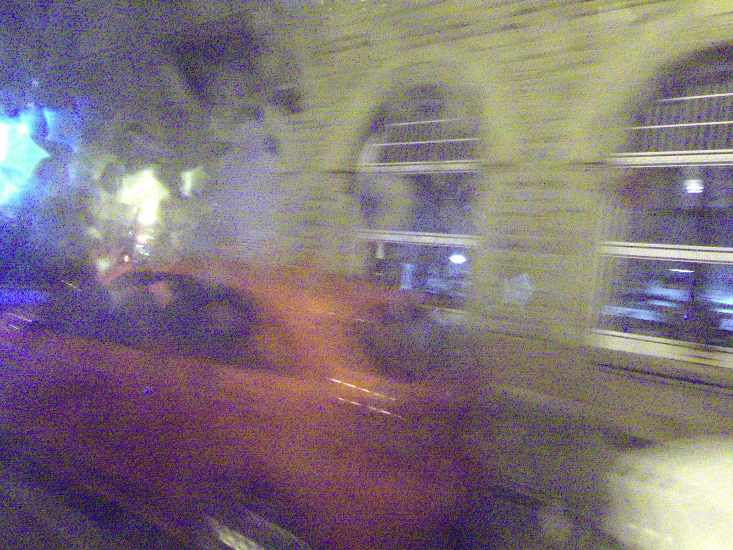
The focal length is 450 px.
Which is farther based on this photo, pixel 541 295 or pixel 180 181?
pixel 180 181

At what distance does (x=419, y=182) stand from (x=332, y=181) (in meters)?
1.33

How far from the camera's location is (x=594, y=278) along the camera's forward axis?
15.3 feet

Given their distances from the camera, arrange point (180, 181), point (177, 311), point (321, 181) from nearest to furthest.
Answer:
point (177, 311) → point (321, 181) → point (180, 181)

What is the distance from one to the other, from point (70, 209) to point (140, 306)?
12175 millimetres

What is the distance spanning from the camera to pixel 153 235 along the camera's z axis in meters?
8.95

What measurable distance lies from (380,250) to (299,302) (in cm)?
472

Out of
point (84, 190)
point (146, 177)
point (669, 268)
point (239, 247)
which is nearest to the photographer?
point (669, 268)

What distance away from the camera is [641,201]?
4853 mm

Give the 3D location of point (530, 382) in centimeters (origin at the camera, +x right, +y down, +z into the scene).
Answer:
(179, 113, 484)

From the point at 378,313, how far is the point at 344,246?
176 inches

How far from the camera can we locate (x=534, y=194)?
499cm

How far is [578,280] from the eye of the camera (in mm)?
4711

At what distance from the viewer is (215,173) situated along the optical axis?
8.45 metres

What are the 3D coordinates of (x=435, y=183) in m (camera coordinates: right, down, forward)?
(0.95, -1.20, 6.13)

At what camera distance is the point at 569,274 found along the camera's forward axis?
187 inches

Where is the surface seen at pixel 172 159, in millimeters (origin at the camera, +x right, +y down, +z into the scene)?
(-3519, -2028, 8484)

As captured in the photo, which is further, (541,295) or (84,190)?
(84,190)

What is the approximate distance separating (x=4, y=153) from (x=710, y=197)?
16922 millimetres

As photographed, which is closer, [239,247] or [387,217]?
[387,217]

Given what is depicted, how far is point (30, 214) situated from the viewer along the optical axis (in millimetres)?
12136

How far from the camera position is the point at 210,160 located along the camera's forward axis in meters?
8.33

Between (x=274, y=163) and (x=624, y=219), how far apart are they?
5.33 metres
